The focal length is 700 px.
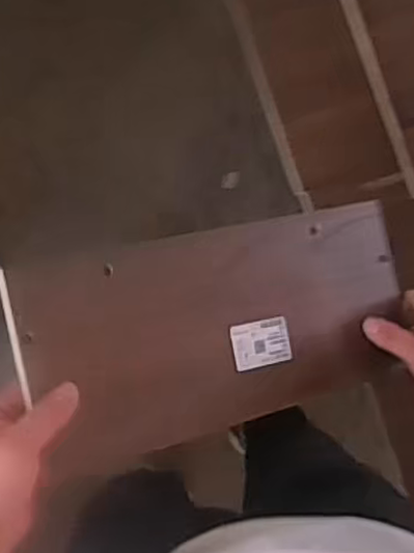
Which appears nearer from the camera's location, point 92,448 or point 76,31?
point 92,448

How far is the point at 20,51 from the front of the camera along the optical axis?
1364mm

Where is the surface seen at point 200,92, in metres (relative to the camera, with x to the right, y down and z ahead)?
(-0.015, -0.372, 1.429)

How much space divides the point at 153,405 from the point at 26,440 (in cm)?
12.7

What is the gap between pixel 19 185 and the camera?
139.8 centimetres

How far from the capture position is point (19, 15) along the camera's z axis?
4.421ft

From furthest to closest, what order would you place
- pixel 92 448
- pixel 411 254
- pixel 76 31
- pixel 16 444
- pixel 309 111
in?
1. pixel 76 31
2. pixel 411 254
3. pixel 309 111
4. pixel 92 448
5. pixel 16 444

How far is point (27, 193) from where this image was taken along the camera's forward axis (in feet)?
4.594

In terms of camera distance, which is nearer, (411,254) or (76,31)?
(411,254)

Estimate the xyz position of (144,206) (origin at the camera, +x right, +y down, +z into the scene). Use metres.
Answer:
(-0.131, -0.144, 1.451)

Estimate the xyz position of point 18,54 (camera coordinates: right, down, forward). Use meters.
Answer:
(-0.375, -0.440, 1.364)

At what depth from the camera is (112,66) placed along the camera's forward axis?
139.8cm

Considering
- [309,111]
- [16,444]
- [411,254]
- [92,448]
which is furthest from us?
[411,254]

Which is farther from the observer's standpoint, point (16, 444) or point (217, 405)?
point (217, 405)

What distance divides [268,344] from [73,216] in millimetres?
862

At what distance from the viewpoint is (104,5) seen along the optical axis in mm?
1362

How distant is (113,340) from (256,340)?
0.131 metres

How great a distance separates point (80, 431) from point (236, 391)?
0.141 m

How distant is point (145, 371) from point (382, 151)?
1.617ft

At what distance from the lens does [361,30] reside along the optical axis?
91.9 centimetres

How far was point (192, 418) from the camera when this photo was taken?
619 millimetres

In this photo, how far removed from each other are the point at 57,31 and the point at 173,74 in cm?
24.4

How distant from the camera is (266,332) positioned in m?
0.651
